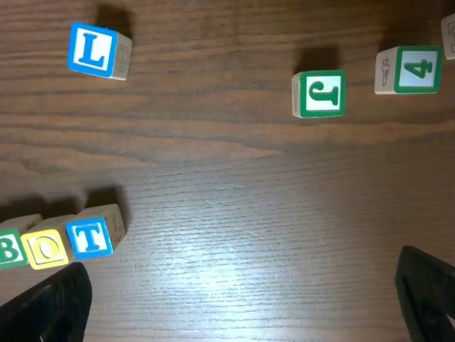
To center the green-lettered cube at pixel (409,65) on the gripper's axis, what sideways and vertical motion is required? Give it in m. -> The gripper should go 0.114 m to the right and 0.050 m up.
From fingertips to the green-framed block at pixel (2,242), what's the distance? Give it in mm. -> 221 mm from the fingertips.
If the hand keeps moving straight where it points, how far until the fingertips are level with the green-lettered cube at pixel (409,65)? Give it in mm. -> Close to 139 mm.
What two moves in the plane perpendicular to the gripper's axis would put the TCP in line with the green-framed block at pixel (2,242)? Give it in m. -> In gripper coordinates, pointing the fingers straight at the green-framed block at pixel (2,242) calls for a shift of 0.175 m to the left and 0.074 m down.
